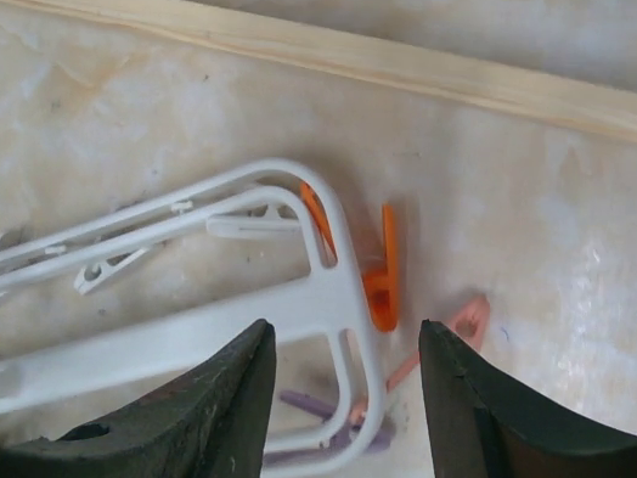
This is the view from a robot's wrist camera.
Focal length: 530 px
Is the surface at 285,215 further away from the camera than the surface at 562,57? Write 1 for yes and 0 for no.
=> 1
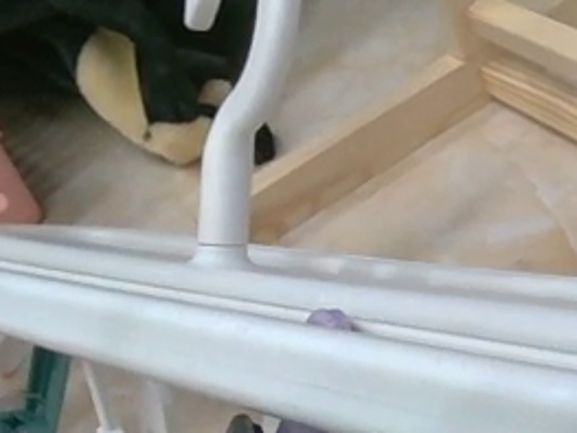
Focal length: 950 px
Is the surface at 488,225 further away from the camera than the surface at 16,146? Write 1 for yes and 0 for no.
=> 0
